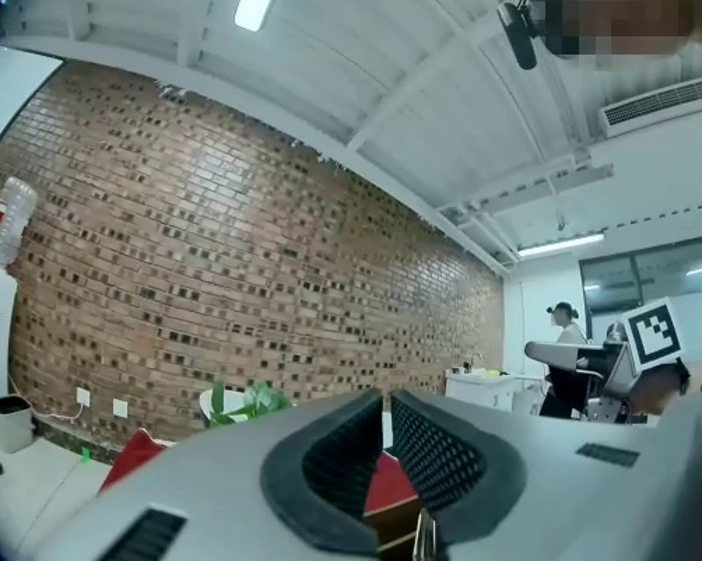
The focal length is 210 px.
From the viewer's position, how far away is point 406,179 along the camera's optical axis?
262.3 centimetres

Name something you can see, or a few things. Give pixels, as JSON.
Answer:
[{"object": "clip", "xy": [423, 560]}]

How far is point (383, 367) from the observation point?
1.864 m

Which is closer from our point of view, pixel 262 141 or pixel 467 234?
pixel 262 141

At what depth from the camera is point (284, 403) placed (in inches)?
16.70

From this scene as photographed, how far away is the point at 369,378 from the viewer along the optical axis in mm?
1771

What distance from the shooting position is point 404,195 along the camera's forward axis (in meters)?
2.394

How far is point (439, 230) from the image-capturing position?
8.828ft

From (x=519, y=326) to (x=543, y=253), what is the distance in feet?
5.166

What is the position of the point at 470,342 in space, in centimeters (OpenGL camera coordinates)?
(173.5, -91.9, -272.9)

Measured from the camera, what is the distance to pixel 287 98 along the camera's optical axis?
177.4cm

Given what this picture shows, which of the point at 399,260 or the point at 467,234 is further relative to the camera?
the point at 467,234

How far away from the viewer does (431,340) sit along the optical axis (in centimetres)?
226.7

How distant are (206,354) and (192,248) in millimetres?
666

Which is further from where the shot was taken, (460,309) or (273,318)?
(460,309)

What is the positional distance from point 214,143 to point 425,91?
70.81 inches

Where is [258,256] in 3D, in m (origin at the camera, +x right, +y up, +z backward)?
(-0.650, 0.165, -1.452)

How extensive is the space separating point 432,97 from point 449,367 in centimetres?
299.4
